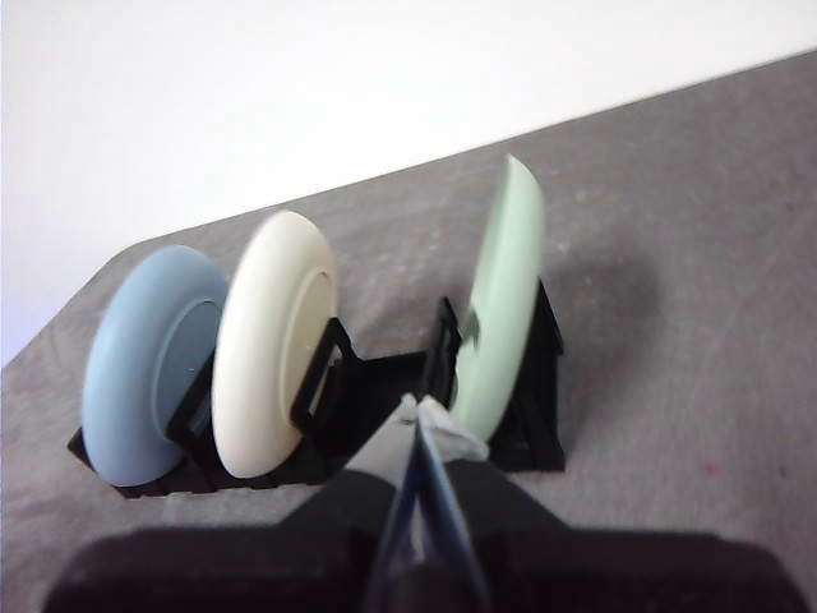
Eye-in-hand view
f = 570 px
[request] whats the distance gripper tips -> the blue plate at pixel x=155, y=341
Measure in inches. Tell me briefly.
[reply] Estimated at 13.7 inches.
